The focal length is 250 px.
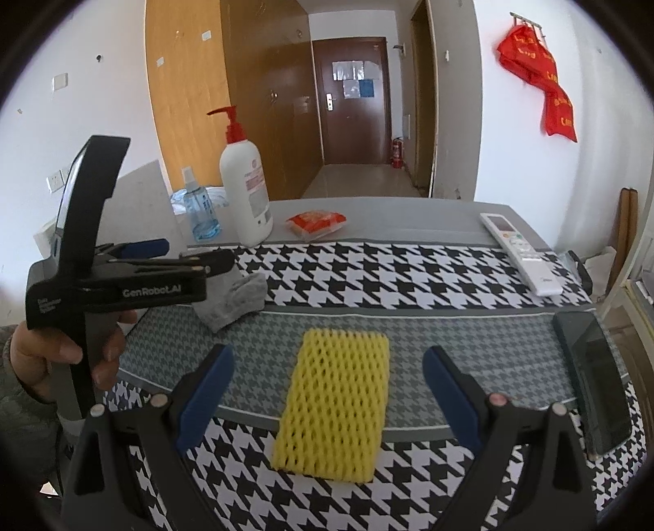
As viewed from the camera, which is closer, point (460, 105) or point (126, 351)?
point (126, 351)

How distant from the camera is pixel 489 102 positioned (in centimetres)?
75.8

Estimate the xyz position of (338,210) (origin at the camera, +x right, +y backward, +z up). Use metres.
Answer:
(0.018, -0.412, 0.113)

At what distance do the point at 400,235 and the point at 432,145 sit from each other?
8.167 ft

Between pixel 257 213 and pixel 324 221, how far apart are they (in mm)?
93

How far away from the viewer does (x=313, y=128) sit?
112.71 inches

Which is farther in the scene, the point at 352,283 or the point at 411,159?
the point at 411,159

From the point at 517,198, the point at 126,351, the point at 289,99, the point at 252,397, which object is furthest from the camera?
the point at 289,99

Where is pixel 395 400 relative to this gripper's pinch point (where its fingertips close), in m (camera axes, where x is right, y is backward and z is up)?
(0.048, -0.031, -0.051)

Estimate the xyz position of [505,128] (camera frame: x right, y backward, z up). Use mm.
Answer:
(854, -816, 719)

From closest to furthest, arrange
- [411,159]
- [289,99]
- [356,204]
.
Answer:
1. [356,204]
2. [289,99]
3. [411,159]

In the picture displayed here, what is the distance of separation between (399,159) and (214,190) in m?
2.743

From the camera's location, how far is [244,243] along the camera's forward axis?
34.1cm

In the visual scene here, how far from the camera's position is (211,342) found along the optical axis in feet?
0.707

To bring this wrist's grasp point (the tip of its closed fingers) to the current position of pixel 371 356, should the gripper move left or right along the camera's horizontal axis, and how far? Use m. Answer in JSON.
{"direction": "right", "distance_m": 0.031}

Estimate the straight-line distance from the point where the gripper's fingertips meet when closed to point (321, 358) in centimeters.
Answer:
5.6

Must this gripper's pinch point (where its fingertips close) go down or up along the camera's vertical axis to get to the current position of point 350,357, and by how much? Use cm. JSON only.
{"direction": "down", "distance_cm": 2.2}

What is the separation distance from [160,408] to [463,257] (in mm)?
326

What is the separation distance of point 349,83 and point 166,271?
12.416 feet

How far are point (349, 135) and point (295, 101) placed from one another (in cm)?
137.9

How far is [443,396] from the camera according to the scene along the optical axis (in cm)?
8.4

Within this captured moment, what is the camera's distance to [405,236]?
0.331 metres

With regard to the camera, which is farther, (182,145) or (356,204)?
(182,145)

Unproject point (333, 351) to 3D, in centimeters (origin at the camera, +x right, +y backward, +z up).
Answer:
(0.4, -18.3, -5.5)

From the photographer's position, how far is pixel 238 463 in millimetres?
128

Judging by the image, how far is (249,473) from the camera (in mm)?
123

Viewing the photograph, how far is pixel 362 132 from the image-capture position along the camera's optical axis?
317.8cm
